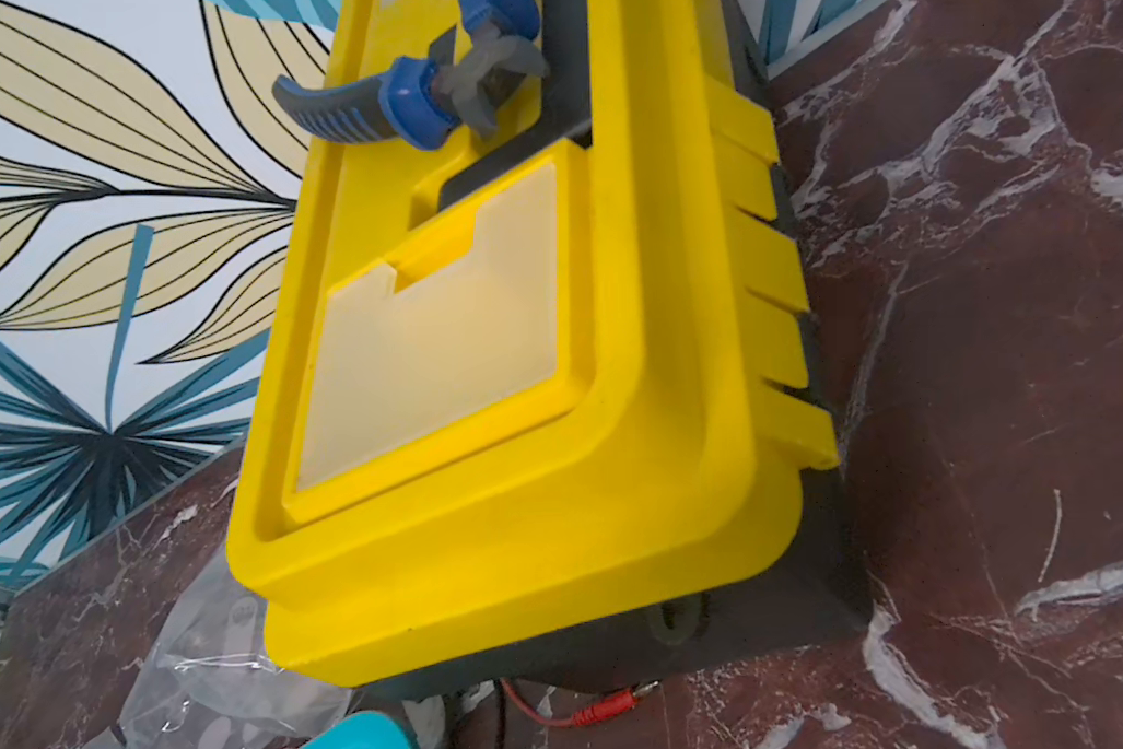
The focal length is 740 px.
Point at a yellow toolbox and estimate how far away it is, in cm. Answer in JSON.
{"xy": [541, 445], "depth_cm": 16.3}
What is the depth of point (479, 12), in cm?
21.7
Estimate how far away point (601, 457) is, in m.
0.16
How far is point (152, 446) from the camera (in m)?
0.65
